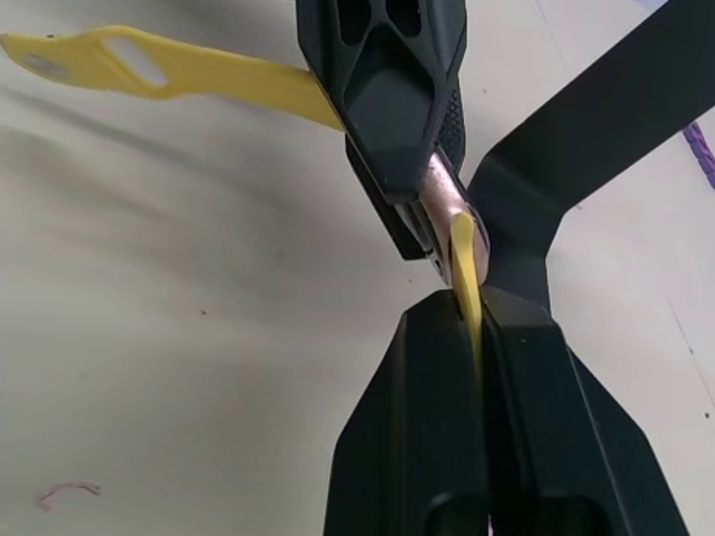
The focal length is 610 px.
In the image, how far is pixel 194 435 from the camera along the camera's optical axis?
0.462ft

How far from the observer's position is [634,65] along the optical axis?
0.687ft

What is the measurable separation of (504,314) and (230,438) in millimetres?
89

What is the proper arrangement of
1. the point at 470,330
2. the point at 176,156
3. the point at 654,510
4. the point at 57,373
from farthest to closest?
the point at 176,156, the point at 57,373, the point at 470,330, the point at 654,510

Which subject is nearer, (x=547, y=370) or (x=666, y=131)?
(x=547, y=370)

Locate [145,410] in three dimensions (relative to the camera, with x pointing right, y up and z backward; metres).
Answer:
(-0.047, -0.031, -0.138)

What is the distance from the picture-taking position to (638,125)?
22.7 centimetres

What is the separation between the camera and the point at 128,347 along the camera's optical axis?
14.3 cm

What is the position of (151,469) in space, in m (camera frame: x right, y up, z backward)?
(-0.043, -0.043, -0.132)

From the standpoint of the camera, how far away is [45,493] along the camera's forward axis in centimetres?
11.9

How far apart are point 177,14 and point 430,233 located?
159 mm

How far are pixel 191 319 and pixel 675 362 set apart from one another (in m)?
0.26

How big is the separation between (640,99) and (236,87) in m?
0.17

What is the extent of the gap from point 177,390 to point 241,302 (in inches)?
1.25

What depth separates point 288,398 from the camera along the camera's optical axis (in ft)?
0.52

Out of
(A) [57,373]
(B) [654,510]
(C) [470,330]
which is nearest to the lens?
(B) [654,510]

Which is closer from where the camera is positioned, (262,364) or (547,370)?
(547,370)

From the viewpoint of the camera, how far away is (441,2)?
0.299 feet

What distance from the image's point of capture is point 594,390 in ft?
0.23

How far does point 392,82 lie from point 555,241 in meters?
0.22

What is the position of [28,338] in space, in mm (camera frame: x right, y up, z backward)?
(-69, -15, -132)

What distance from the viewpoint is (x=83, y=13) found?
189 mm

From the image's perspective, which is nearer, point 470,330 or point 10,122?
point 470,330
